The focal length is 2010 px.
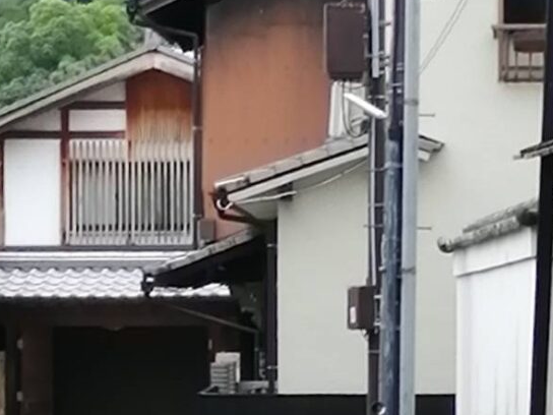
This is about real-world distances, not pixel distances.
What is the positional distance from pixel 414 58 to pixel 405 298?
2.37 metres

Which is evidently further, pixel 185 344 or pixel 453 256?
pixel 185 344

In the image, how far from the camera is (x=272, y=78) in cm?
3086

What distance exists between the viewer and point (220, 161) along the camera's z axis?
31473 mm

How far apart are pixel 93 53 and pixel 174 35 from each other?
25251 mm

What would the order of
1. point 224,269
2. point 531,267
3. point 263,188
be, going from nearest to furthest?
point 531,267, point 263,188, point 224,269

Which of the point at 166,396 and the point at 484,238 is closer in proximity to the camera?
the point at 484,238

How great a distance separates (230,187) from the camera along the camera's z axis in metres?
24.9

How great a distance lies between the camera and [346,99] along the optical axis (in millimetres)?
24334

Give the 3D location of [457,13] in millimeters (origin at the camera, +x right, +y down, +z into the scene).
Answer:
(2232, -2381, 24879)

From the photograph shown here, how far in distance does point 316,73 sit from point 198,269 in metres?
3.55

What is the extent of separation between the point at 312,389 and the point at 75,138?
15.1m

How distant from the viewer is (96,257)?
3882 centimetres

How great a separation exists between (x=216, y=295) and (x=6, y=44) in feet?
75.4

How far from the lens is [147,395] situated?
40.2 metres

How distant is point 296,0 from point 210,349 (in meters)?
9.94

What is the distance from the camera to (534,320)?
1530 cm

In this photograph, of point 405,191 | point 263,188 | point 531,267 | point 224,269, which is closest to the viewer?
point 531,267

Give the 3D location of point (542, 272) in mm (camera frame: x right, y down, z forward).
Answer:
(1948, 473, 14784)

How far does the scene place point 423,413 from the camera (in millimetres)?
23268

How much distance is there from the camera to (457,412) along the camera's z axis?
2032 cm

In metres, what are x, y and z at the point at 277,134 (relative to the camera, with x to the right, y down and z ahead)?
(0.01, -1.11, 30.95)
